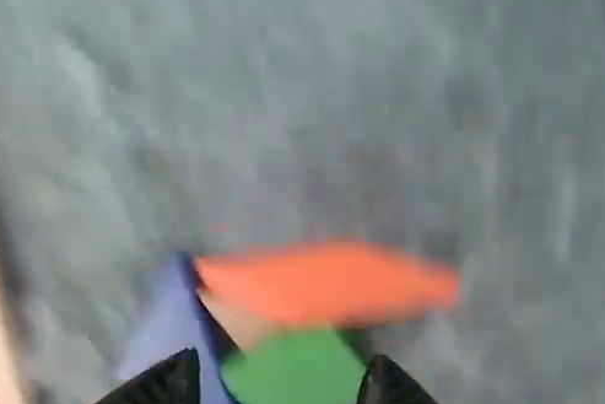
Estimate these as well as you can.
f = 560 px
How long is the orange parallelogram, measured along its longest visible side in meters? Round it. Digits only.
0.07
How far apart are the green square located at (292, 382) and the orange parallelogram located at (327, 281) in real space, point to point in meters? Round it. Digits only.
0.03
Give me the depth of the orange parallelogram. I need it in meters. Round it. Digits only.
0.16
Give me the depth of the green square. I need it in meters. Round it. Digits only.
0.17
